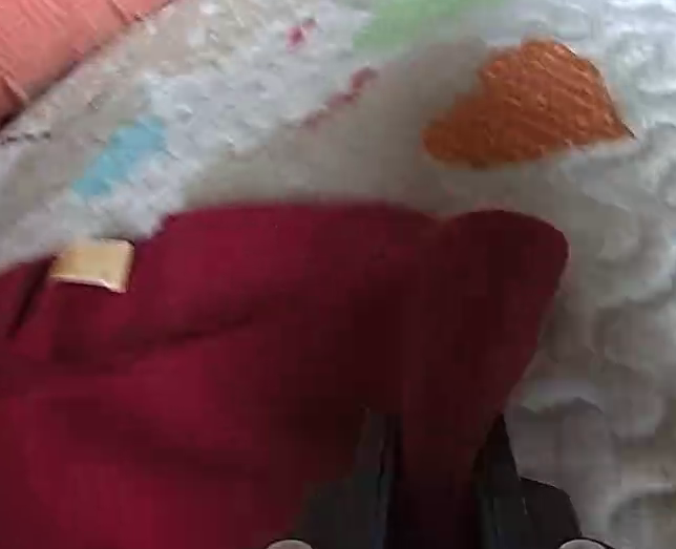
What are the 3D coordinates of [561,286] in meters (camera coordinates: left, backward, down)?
(-0.054, -0.151, 0.003)

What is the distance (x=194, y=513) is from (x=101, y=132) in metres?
0.266

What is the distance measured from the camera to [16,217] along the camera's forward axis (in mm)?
339

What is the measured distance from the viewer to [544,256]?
0.460 feet

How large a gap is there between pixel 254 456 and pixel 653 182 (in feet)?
0.394

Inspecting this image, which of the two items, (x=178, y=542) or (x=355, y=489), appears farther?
(x=178, y=542)

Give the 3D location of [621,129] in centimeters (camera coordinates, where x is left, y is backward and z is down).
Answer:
(-7.9, -16.7, -4.1)

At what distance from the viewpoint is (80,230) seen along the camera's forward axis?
290 millimetres

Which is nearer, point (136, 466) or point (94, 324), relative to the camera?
point (136, 466)

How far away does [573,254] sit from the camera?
0.153 meters

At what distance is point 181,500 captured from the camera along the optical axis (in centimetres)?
13.9

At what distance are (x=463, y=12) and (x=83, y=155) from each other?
218mm

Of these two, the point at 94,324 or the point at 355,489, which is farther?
the point at 94,324

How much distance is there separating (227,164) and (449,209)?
11.4cm

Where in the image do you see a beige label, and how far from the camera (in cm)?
(91,266), 23.8 cm

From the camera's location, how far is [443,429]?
0.117 meters

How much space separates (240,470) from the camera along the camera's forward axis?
0.450 feet

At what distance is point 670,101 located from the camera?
0.545 ft
